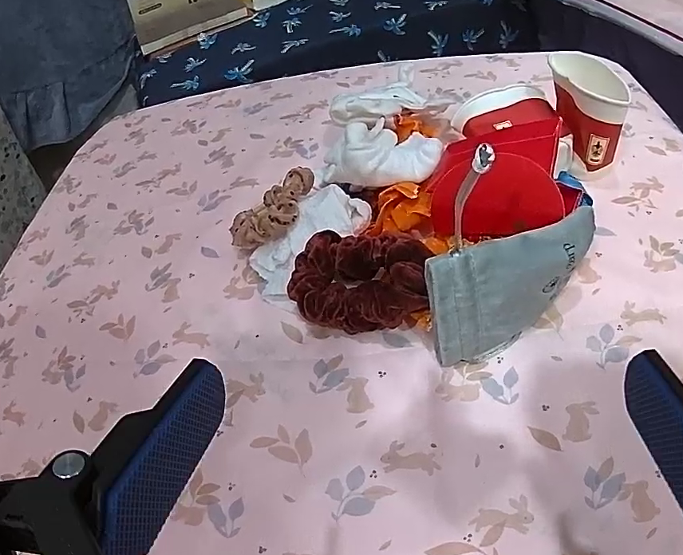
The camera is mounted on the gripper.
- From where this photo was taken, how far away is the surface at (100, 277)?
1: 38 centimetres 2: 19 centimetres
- 1
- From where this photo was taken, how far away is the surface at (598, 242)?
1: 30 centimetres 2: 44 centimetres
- 1
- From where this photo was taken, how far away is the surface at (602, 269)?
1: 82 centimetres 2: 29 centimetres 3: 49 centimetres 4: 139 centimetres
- 2
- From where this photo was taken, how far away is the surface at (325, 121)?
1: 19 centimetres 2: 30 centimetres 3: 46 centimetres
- 3
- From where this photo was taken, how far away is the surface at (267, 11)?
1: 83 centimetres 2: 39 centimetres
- 1
